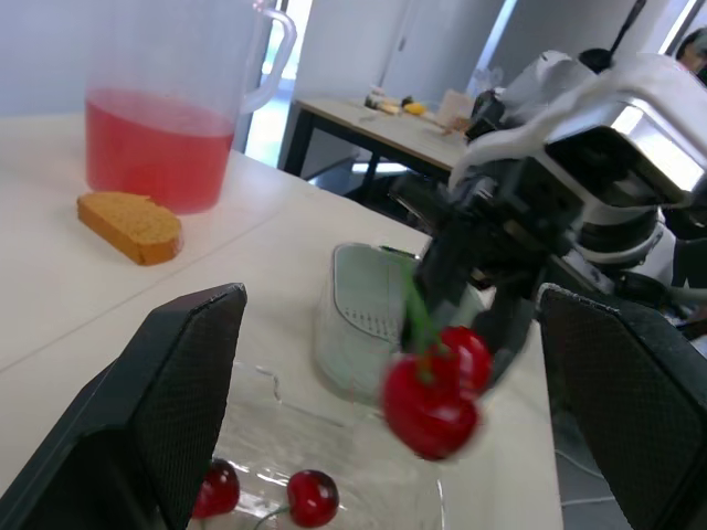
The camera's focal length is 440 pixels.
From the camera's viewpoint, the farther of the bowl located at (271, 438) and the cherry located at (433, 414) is the bowl.
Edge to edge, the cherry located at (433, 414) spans 2.7 cm.
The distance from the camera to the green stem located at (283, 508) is 26.3 cm.
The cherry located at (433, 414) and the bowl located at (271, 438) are 20.7 cm apart.
